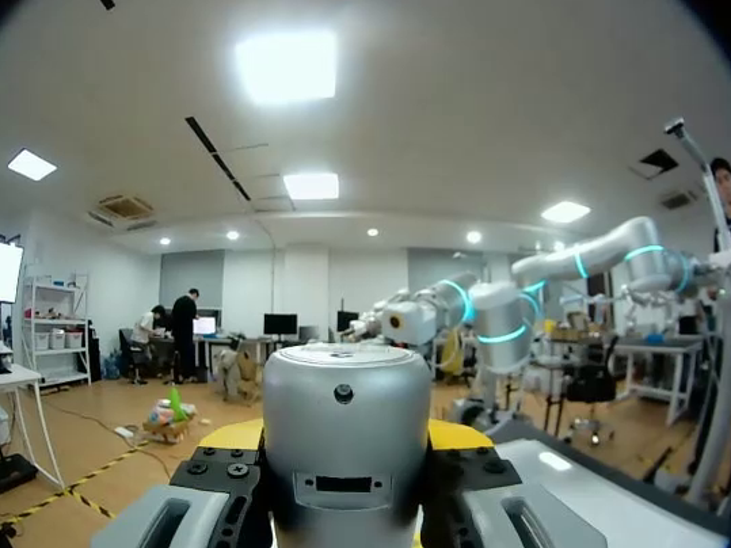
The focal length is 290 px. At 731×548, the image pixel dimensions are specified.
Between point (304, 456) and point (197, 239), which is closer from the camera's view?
point (304, 456)

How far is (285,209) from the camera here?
3872mm

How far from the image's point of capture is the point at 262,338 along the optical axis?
419.2 centimetres

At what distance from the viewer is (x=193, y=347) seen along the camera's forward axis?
12.705 ft

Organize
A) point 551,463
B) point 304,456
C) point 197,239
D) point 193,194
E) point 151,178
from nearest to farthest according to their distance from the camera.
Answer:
1. point 304,456
2. point 551,463
3. point 151,178
4. point 193,194
5. point 197,239

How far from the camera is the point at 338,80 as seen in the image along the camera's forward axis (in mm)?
1649

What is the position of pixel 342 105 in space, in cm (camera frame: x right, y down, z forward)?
(-15.8, -129.5, 191.7)

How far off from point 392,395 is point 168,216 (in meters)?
4.57

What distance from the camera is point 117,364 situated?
10.663ft

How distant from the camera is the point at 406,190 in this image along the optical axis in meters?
3.42

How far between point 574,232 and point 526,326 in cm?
516.4

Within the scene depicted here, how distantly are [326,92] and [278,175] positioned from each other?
142.1 centimetres

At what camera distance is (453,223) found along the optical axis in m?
4.26

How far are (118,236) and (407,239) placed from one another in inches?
199.41

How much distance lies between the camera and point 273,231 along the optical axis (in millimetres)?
4330

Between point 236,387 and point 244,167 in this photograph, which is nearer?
point 244,167

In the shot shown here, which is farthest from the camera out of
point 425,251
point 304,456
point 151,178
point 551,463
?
point 425,251

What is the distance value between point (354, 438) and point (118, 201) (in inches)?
167.31

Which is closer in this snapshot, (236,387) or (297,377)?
(297,377)

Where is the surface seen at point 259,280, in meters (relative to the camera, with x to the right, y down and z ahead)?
(-1.815, 0.087, 4.715)

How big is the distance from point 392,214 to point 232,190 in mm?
2182

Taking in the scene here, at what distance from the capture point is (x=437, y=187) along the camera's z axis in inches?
130.20

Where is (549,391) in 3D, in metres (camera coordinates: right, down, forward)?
(1.419, 0.849, 1.721)
